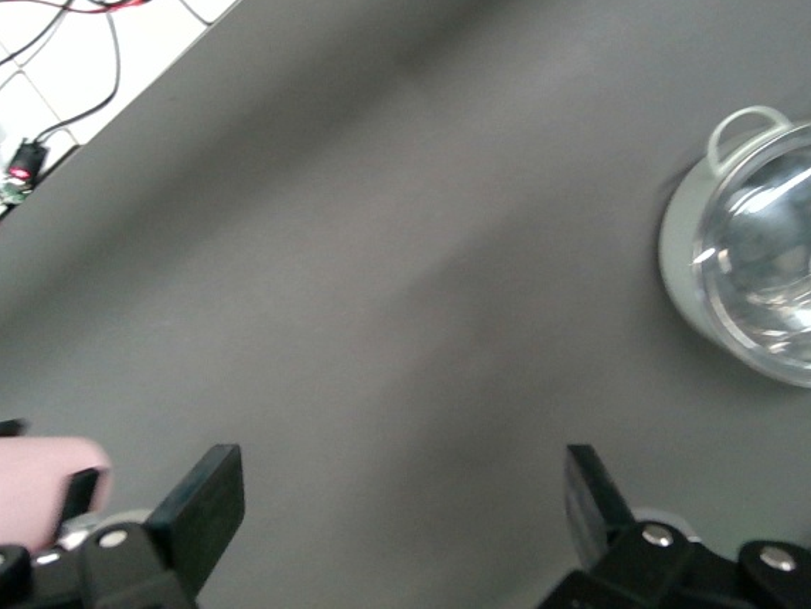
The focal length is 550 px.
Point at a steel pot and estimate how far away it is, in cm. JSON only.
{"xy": [686, 283], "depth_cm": 53.1}
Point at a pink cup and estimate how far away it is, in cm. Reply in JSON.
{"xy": [27, 489], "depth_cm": 27.6}
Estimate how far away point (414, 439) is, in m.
0.706
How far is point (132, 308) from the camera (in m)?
0.735
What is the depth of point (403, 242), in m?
0.667
